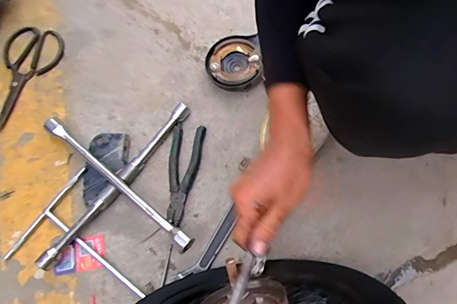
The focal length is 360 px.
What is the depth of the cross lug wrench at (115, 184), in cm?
61.3
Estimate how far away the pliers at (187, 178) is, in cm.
62.8
